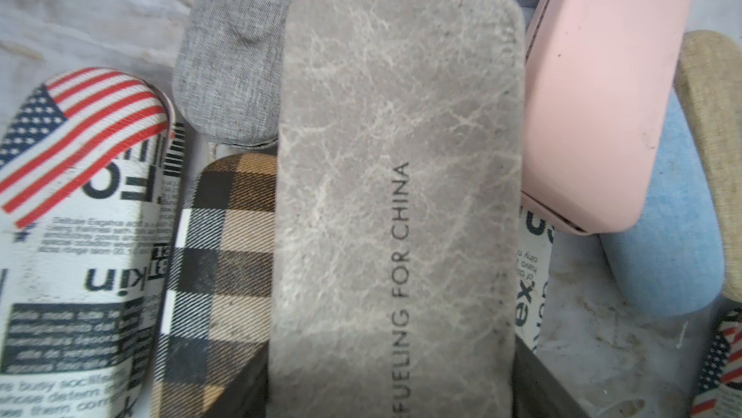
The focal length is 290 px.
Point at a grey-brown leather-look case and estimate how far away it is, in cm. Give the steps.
Location: (400, 175)
Opposite edges: (276, 214), (516, 223)
Apparent size = √((516 − 276)² + (223 − 214)²) = 240 px
Actual size ≈ 5.8 cm
Depth = focal length × actual size ÷ apparent size = 290 × 5.8 ÷ 240 = 7.0 cm
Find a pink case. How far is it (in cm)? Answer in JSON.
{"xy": [607, 25], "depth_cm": 13.8}
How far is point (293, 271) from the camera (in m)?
0.069
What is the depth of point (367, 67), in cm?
7.3
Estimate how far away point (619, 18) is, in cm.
14.1
